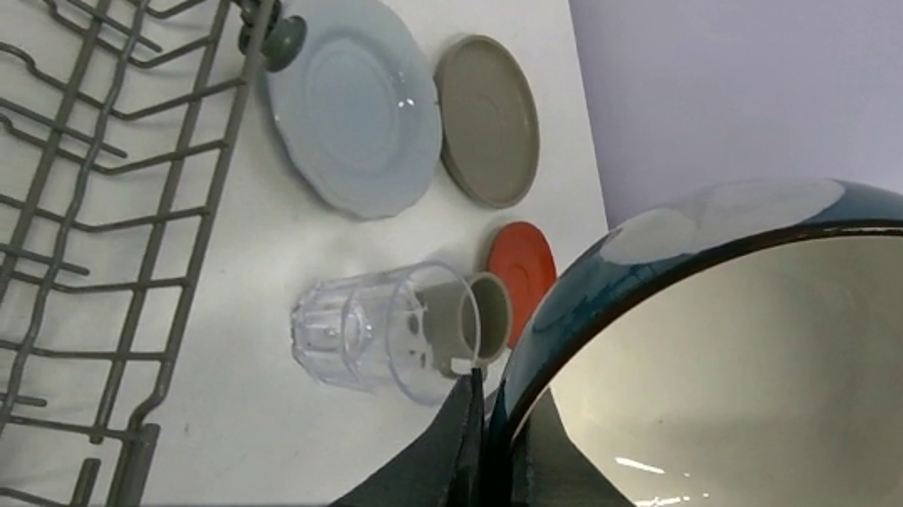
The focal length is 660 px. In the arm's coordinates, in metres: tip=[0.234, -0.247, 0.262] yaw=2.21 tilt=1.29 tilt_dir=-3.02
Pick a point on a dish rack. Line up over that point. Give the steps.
Dish rack: pixel (124, 71)
Where the gripper would land: (19, 381)
Error right in the image ≈ 0.024 m
Error up in the image ≈ 0.147 m
Image right, in the arm's axes = (cos(yaw), sin(yaw)) = (cos(2.21), sin(2.21)) = (-0.597, 0.803)
Image up, in the arm's axes = (-sin(yaw), cos(yaw)) = (-0.803, -0.597)
Move = error right × image right + error up × image up = 0.024 × (-0.597, 0.803) + 0.147 × (-0.803, -0.597) = (-0.132, -0.068) m
Goal = tip + move = (0.234, -0.247) + (-0.132, -0.068) = (0.102, -0.315) m
Distance to move = √((-0.132)² + (-0.068)²) = 0.148 m
Lined up to begin with (within 0.02 m)? 0.148 ≥ 0.02, so no
